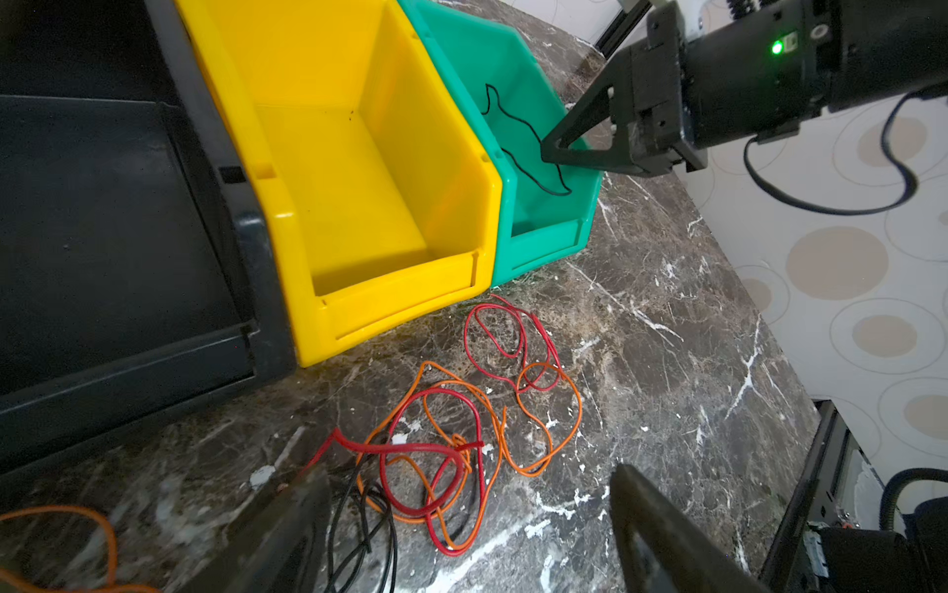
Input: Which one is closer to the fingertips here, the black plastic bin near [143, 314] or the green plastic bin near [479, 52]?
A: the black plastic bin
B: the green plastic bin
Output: A
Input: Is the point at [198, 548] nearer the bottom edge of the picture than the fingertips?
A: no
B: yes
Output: B
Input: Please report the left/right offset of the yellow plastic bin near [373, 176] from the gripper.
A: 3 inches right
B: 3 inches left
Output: B
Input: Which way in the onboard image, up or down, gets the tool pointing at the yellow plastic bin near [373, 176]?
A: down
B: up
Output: B
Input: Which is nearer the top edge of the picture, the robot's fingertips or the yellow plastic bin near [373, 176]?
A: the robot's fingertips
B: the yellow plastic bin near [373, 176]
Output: B
